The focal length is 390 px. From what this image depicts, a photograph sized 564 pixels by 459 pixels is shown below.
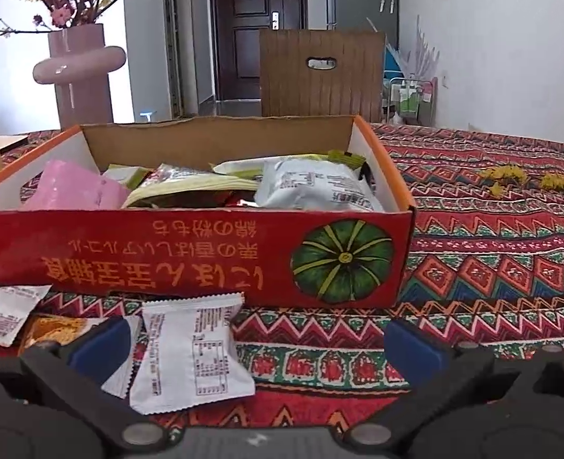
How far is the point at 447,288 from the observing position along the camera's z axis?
0.253 meters

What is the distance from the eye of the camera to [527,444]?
0.154 ft

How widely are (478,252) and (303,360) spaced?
0.182m

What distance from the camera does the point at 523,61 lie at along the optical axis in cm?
94.6

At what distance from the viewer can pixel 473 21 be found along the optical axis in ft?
4.155

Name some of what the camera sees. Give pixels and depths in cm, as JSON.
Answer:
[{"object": "red cardboard box", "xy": [174, 254], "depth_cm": 21.8}, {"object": "white packet", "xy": [190, 353], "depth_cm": 18.2}]

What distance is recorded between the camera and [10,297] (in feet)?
0.719

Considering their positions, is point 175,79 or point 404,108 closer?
point 404,108

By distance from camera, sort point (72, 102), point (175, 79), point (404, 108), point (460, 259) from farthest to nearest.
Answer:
point (175, 79)
point (404, 108)
point (72, 102)
point (460, 259)

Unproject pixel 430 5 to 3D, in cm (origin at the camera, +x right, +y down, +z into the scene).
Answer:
(84.7, -124.0, 179.4)

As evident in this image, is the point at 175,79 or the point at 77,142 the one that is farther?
the point at 175,79

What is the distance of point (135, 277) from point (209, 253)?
0.055 metres

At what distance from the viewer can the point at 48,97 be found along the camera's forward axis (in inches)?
98.10

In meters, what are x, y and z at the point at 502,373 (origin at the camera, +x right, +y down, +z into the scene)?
(0.052, 0.033, 0.076)

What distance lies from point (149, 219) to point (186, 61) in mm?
3833

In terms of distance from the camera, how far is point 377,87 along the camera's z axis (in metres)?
1.098

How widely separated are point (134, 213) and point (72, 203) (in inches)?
3.23

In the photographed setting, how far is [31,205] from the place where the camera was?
243mm
